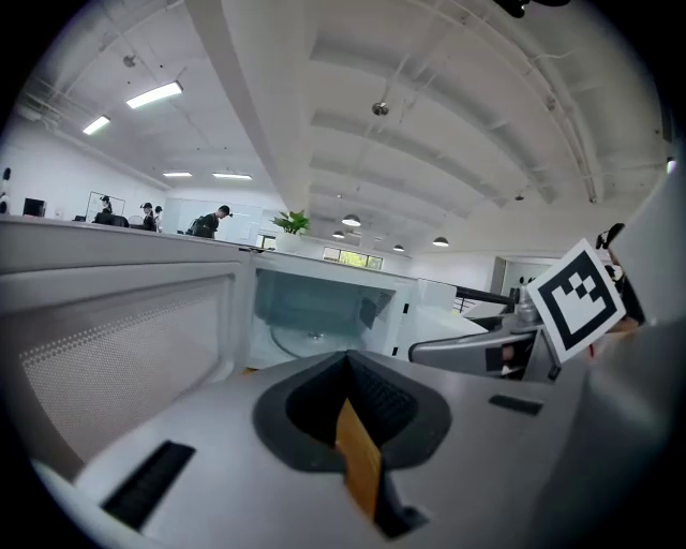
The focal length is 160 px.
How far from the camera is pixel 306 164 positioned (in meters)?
3.134

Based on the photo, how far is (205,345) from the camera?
0.163 m

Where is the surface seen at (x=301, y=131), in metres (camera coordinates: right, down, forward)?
(-0.698, -2.331, 2.053)

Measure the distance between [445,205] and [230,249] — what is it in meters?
5.379

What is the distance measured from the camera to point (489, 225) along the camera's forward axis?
13.404ft

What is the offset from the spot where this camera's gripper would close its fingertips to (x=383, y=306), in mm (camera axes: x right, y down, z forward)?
(83, 20, 263)

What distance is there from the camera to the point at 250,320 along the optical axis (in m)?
0.268

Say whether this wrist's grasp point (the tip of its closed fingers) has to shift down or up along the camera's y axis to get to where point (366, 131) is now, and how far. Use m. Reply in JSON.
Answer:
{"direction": "up", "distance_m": 2.684}

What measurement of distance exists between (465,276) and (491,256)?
3.782ft

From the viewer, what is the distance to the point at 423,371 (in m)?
0.072

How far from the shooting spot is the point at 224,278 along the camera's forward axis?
0.635 ft

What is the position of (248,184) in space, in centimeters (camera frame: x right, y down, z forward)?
(-241.4, -226.0, 337.2)

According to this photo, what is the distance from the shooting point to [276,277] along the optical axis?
0.485 m

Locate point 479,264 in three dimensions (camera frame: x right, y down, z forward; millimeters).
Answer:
(4729, -387, 4707)

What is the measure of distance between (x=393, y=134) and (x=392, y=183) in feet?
4.727

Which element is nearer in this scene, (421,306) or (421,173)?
(421,306)

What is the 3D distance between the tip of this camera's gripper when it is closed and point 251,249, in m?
0.232

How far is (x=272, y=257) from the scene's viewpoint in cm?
26.5

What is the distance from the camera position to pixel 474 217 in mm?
4296

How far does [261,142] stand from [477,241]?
6305 millimetres

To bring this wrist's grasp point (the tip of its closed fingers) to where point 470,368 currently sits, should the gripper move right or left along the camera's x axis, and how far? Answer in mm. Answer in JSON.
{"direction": "right", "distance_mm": 102}

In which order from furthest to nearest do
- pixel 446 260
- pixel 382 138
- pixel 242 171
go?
pixel 446 260 → pixel 242 171 → pixel 382 138

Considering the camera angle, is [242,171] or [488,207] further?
[488,207]

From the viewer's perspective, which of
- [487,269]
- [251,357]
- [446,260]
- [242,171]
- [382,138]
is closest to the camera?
[251,357]

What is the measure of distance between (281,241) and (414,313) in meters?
0.333

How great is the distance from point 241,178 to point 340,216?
332.3 centimetres

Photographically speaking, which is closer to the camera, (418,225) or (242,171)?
(242,171)
